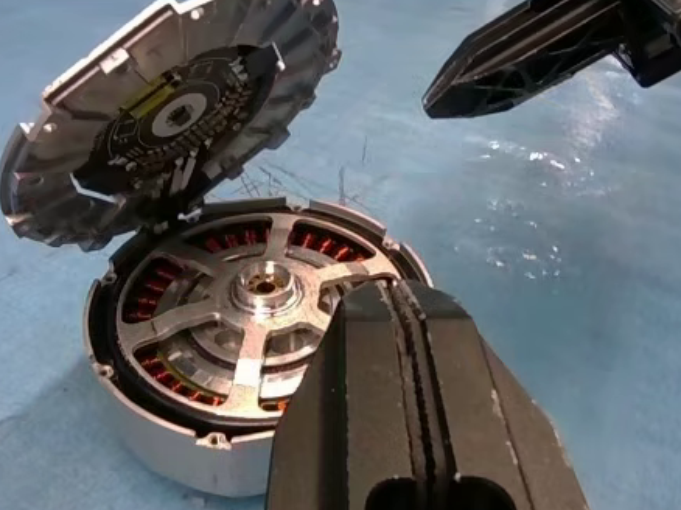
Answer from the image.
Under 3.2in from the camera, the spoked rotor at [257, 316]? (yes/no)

No.

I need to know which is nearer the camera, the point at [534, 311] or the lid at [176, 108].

From the camera's viewpoint, the closer of the point at [534, 311] and the lid at [176, 108] is the lid at [176, 108].

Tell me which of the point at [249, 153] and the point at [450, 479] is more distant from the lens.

For the point at [249, 153] versus the point at [450, 479], the deeper object is the point at [249, 153].

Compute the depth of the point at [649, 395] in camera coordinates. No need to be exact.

The point at [649, 395] lies at roughly 8in from the camera.

